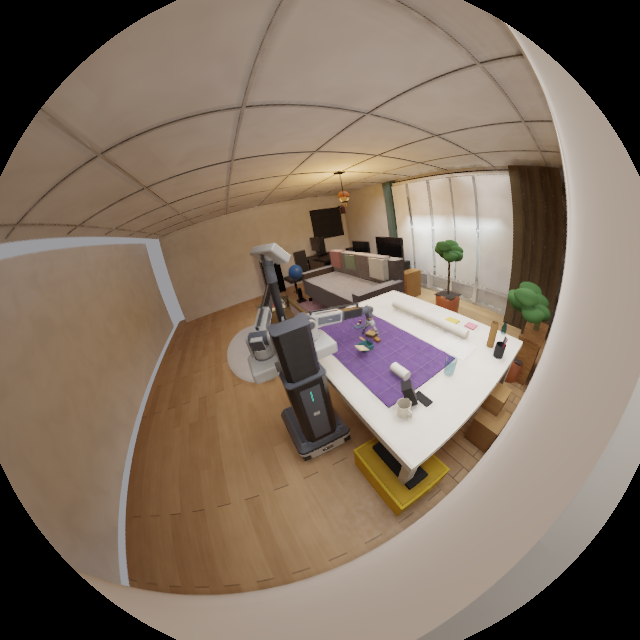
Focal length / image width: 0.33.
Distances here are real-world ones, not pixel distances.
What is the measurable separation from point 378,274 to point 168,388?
13.352 feet

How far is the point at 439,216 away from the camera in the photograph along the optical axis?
10.973 ft

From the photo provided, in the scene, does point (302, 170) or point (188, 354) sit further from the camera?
point (188, 354)

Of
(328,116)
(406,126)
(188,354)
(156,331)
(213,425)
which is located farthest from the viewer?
(156,331)

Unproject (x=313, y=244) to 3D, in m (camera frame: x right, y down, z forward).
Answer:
(-0.190, -2.207, 5.909)

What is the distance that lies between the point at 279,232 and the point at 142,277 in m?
4.093

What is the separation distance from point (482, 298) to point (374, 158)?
3.215 metres

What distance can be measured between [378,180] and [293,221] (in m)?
2.861

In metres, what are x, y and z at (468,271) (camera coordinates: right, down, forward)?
(2.802, -0.915, 3.233)

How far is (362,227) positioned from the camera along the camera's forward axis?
6015mm

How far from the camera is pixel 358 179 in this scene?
3913 millimetres

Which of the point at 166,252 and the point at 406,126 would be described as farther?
the point at 166,252

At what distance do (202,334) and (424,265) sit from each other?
537.0 cm

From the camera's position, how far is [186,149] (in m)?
1.024

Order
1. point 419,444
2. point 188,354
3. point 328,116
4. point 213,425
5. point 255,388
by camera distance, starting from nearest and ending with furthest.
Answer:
1. point 419,444
2. point 328,116
3. point 213,425
4. point 255,388
5. point 188,354

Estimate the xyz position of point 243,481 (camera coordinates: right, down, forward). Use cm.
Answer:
(-68.3, 144.3, 141.5)

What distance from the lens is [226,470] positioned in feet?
4.977

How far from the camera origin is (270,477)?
57.22 inches

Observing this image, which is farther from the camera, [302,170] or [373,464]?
[302,170]

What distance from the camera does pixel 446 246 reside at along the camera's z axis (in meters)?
2.772

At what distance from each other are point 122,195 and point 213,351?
3110 millimetres

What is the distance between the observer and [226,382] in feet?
9.101

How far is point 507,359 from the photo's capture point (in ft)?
3.840
